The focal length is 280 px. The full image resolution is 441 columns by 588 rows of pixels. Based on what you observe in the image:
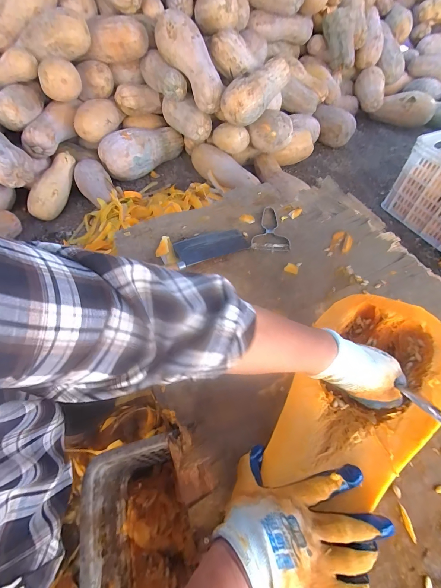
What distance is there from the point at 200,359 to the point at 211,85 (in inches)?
46.32

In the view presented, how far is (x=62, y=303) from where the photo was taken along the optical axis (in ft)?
0.541

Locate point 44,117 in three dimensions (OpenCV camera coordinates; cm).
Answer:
(-68.9, -69.3, 101.7)

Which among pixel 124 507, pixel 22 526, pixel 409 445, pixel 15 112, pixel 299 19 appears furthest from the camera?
pixel 299 19

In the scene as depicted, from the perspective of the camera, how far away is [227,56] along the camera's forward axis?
1.124 m

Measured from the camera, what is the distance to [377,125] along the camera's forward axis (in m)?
1.675

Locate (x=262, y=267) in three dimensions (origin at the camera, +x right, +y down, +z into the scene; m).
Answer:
(0.094, -0.062, 0.624)

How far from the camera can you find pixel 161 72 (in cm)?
107.5

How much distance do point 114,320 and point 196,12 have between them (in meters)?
1.629

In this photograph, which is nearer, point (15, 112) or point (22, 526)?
point (22, 526)

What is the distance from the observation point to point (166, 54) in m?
1.040

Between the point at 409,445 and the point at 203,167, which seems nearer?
the point at 409,445

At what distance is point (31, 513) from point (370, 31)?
7.919 feet

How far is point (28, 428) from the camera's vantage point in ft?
0.639

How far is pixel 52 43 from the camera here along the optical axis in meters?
0.937

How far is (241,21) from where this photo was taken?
1.371 metres

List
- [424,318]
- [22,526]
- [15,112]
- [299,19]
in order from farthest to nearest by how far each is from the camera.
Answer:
[299,19]
[15,112]
[424,318]
[22,526]

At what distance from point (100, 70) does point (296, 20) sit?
1.175 m

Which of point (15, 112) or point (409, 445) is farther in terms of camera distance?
point (15, 112)

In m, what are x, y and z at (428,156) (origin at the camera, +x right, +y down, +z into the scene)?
(0.745, -0.496, 0.989)

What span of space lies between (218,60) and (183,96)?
0.232 m

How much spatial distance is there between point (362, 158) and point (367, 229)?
3.444 ft

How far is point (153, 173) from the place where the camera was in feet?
4.169
